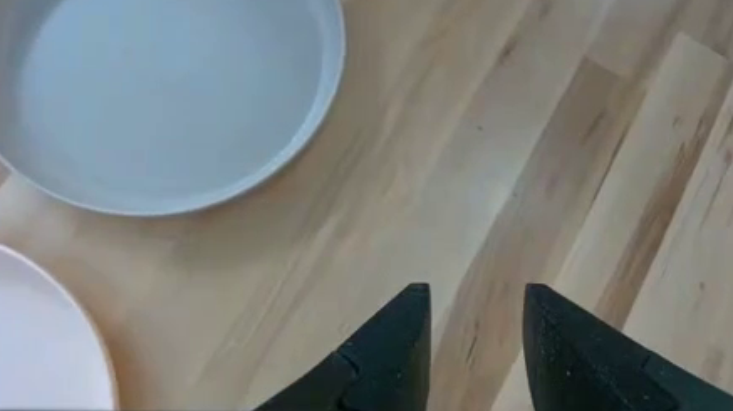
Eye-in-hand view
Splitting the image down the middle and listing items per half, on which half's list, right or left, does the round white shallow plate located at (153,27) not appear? right
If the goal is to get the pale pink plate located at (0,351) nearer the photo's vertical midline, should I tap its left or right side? left
